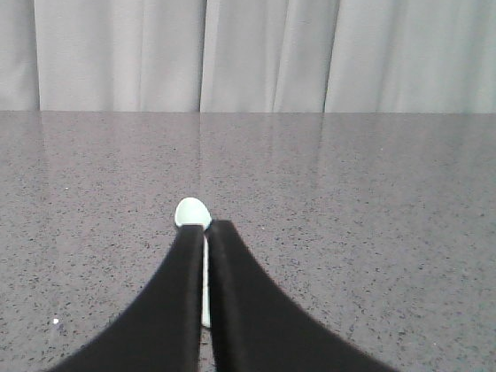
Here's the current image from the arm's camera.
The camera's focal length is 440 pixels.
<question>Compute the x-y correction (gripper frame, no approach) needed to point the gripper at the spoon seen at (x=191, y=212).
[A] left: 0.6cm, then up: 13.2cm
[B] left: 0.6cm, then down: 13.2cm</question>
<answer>B</answer>
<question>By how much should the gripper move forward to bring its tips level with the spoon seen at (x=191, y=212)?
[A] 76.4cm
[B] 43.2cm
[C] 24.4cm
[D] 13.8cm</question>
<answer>C</answer>
